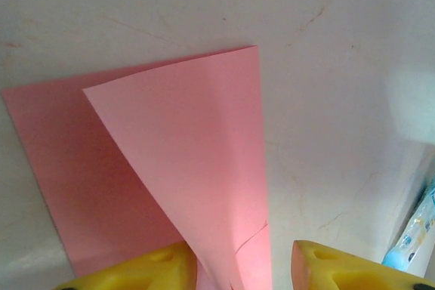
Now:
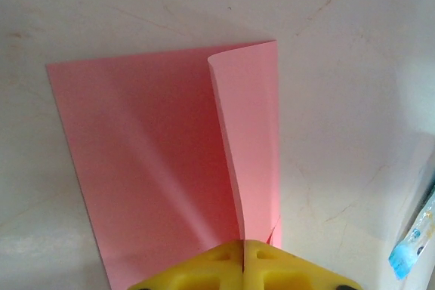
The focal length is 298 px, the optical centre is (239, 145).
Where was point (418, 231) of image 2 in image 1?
[409, 237]
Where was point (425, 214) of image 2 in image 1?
[416, 220]
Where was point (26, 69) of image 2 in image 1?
[20, 78]
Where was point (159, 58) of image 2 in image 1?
[154, 68]
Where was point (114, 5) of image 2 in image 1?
[110, 16]
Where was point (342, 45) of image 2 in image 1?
[333, 55]
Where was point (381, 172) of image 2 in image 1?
[372, 179]
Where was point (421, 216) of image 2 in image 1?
[411, 222]
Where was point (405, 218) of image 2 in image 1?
[397, 225]
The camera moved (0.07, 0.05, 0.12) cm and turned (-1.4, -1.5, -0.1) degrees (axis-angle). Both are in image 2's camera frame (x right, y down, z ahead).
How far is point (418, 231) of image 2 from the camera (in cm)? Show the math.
Same point in image 1: (409, 237)
Lens distortion: small
Without the rotation = (409, 237) rotated by (1.4, 1.5, 0.1) degrees = (418, 231)
Disparity in x = 418 - 418 = 0 px, too small to triangulate
Depth by eye ≈ 37.1 cm
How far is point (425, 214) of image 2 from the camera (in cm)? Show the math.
Same point in image 1: (416, 220)
Lens distortion: small
Without the rotation = (416, 220) rotated by (1.4, 1.5, 0.1) degrees = (426, 214)
Disparity in x = 426 - 425 = 1 px, too small to triangulate
Depth by eye ≈ 37.4 cm
